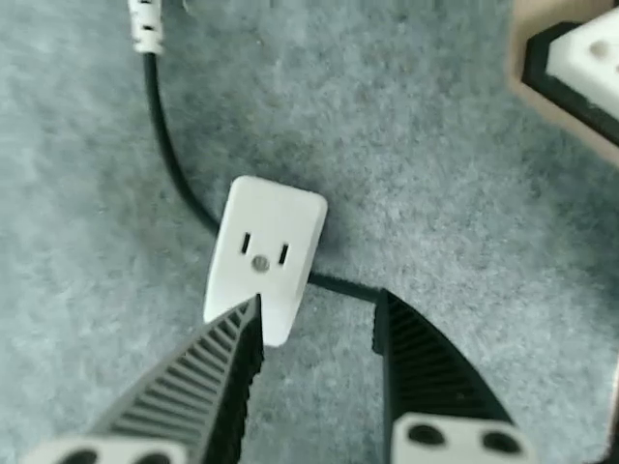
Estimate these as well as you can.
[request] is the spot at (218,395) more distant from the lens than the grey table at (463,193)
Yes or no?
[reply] no
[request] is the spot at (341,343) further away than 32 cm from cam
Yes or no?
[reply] no
